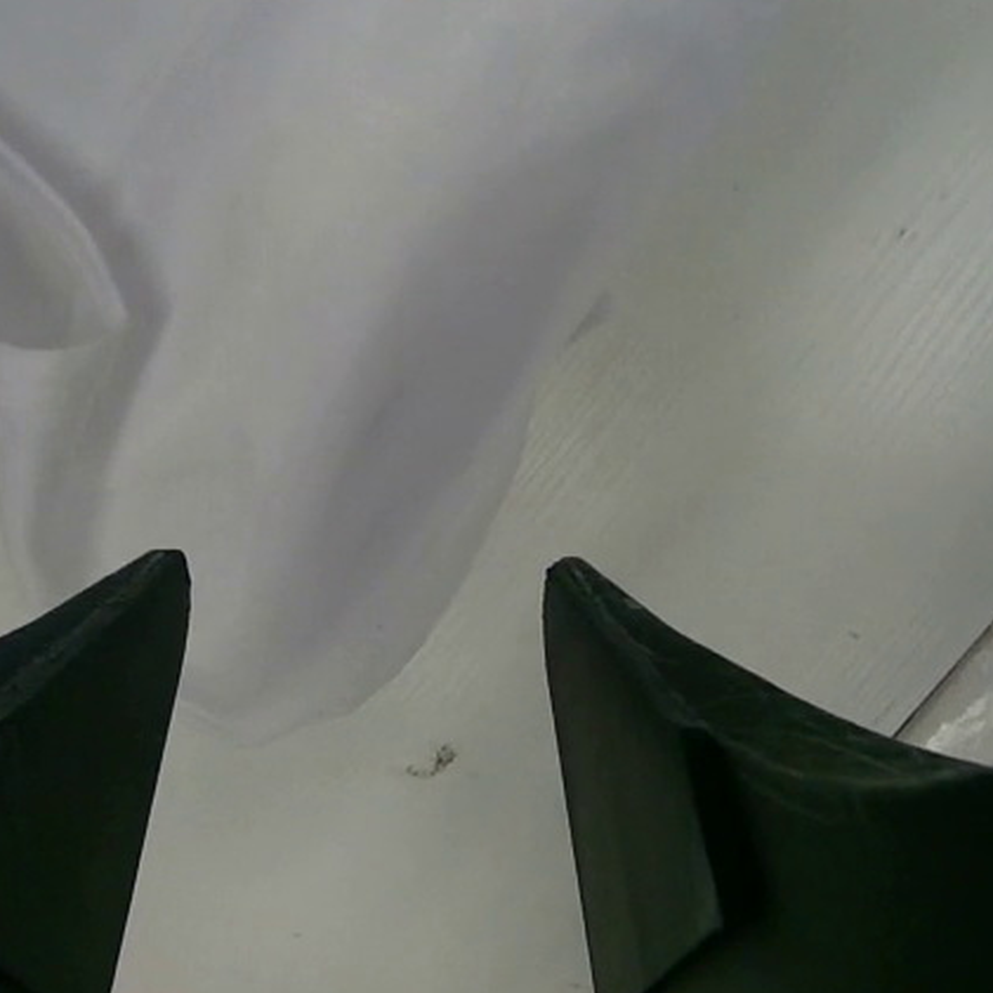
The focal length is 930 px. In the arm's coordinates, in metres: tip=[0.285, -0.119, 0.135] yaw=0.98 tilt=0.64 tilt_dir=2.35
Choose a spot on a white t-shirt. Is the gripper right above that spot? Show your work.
White t-shirt: pixel (333, 244)
Where the gripper would land: (315, 428)
Error right in the picture ≈ 0.005 m
Error up in the picture ≈ 0.050 m
Picture right, in the arm's axes = (cos(yaw), sin(yaw)) = (cos(0.98), sin(0.98)) = (0.557, 0.830)
Picture up, in the arm's axes = (-sin(yaw), cos(yaw)) = (-0.830, 0.557)
Move = error right * picture right + error up * picture up = 0.005 * (0.557, 0.830) + 0.050 * (-0.830, 0.557) = (-0.039, 0.032) m
Target = tip + move = (0.285, -0.119) + (-0.039, 0.032) = (0.246, -0.087) m
Distance to move = sqrt((-0.039)^2 + 0.032^2) = 0.050 m
Lined up (within 0.02 m)? 0.050 >= 0.02, so no
